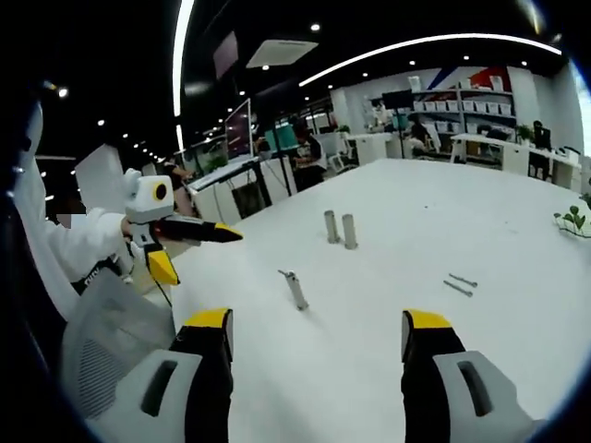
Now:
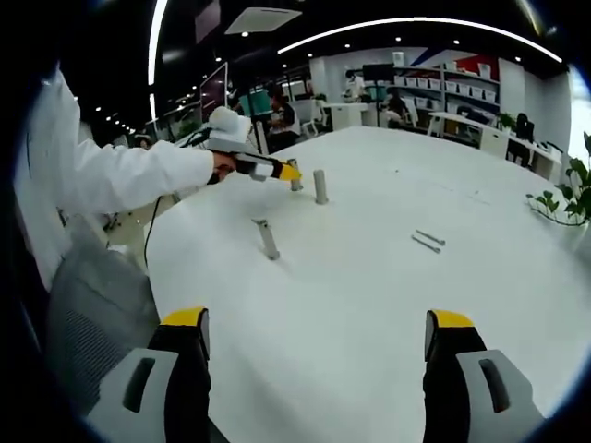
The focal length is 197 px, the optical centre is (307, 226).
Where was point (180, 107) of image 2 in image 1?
[207, 139]
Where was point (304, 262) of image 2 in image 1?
[333, 314]
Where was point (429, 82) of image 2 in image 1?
[447, 104]
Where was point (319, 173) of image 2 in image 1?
[347, 217]
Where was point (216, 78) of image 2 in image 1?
[241, 113]
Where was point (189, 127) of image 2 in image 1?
[217, 161]
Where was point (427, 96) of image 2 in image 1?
[446, 119]
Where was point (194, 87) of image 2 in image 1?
[220, 120]
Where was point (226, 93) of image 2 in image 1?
[251, 130]
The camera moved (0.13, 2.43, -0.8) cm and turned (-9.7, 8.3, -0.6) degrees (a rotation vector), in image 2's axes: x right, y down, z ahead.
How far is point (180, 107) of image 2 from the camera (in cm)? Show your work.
Same point in image 1: (207, 139)
Lens distortion: too large to triangulate
Depth by eye: about 368.6 cm
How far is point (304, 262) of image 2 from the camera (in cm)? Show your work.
Same point in image 1: (333, 314)
Lens distortion: too large to triangulate
Depth by eye: about 26.7 cm
